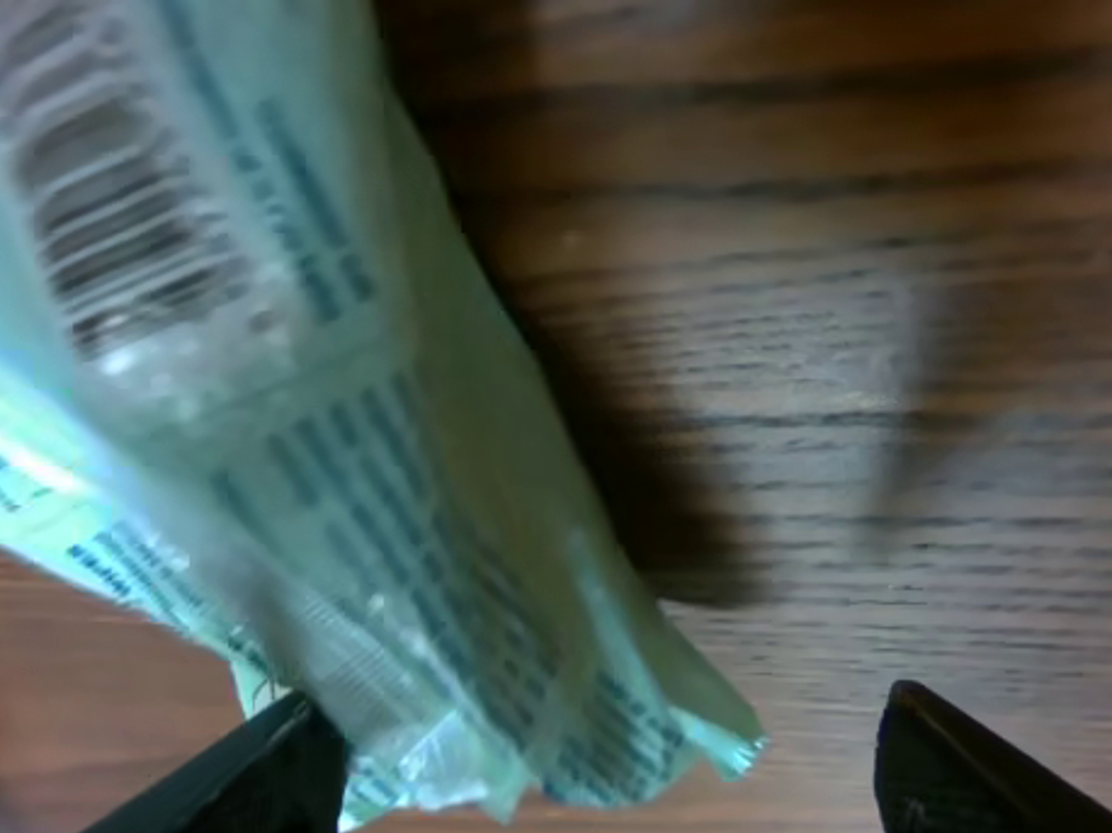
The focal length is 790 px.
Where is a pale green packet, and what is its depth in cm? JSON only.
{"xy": [188, 367], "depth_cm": 6.6}
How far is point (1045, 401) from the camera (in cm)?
8.8
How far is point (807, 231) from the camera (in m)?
0.08
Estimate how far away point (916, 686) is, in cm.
8.8
